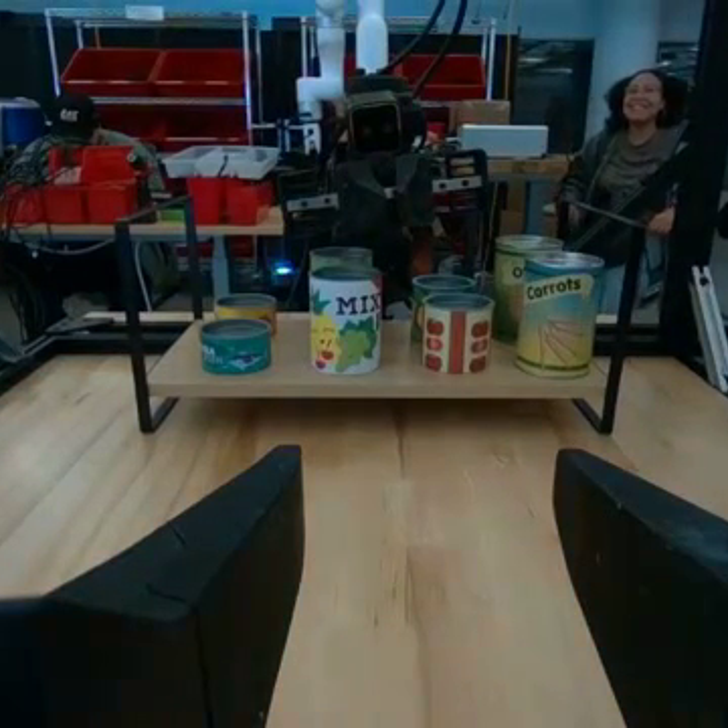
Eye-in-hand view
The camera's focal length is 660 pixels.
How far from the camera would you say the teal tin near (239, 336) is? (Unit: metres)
It's 0.583 metres away.
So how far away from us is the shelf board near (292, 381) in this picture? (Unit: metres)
Its depth is about 0.567 metres.
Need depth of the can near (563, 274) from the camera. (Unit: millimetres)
I'd estimate 545 millimetres.
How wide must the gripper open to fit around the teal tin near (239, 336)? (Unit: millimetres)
The teal tin near (239, 336): about 58 millimetres.
